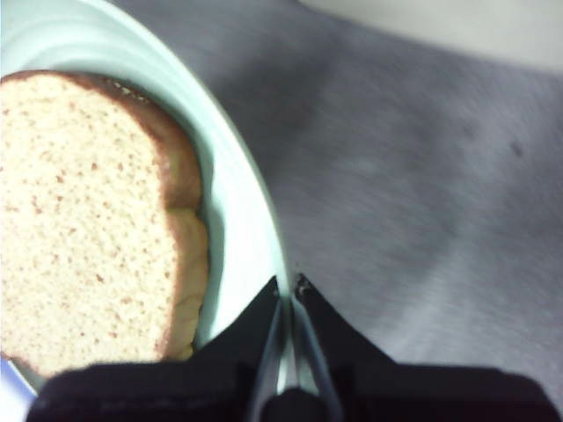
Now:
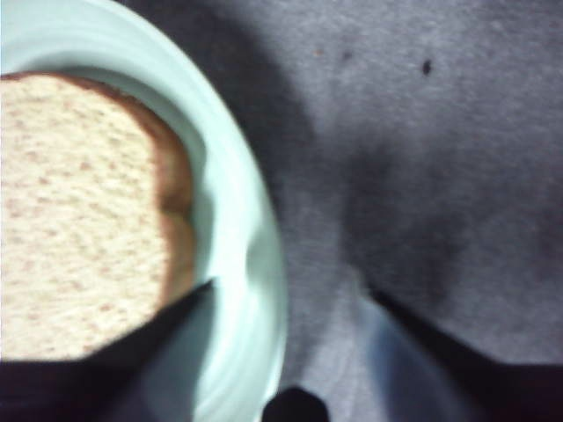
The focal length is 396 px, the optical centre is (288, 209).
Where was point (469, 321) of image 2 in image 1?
[519, 298]
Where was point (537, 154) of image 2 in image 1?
out of view
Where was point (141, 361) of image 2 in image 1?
on the gripper
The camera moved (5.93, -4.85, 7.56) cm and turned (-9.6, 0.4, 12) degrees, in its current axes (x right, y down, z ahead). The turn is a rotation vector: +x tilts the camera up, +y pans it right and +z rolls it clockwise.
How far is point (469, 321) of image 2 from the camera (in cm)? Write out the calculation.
In image 1: (519, 298)
Lens distortion: small
Corrected for the turn = (519, 298) rotated by (9.6, -0.4, -12) degrees = (519, 182)
Disparity in y = 182 - 321 = -139 px
Pixels from centre = 182 - 209 = -27 px
Depth = (focal length · move down - pixels from centre · move ahead) / disparity = (396 · (-4.85) - (-27) · 7.56) / (-139) = (-1920.6 - (-204.12)) / (-139) = -1716.48 / (-139) = 12.3 cm
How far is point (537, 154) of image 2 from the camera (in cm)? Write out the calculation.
In image 1: out of view, so can't triangulate
Depth by eye ≈ 11.1 cm
